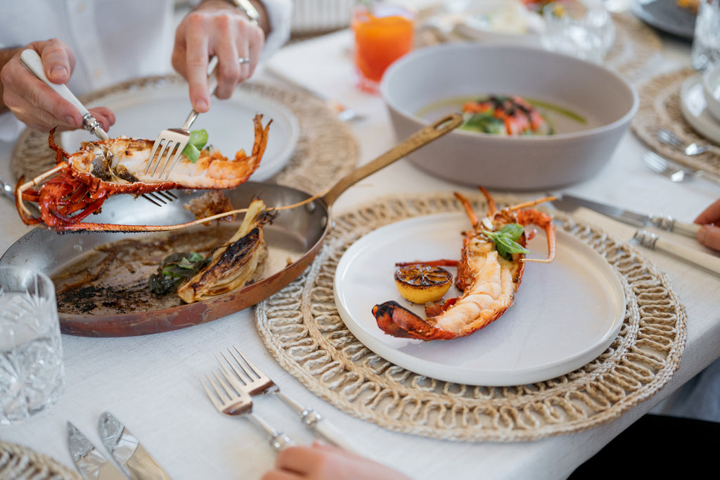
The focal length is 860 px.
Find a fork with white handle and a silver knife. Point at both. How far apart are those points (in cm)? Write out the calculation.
Fork with white handle: pixel (266, 386), depth ≈ 68.1 cm
Silver knife: pixel (627, 215), depth ≈ 90.1 cm
Offset across the image ≈ 38.2 cm
Depth offset = 90.1 − 68.1 = 22.0 cm
Total distance = √(offset across the image² + depth offset²) = √(38.2² + 22.0²) = 44.1 cm
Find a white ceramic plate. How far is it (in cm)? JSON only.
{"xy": [512, 340], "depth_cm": 72.3}
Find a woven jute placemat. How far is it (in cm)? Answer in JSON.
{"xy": [469, 407], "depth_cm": 67.2}
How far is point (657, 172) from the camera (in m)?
1.00
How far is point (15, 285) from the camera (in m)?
0.67
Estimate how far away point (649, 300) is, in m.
0.78
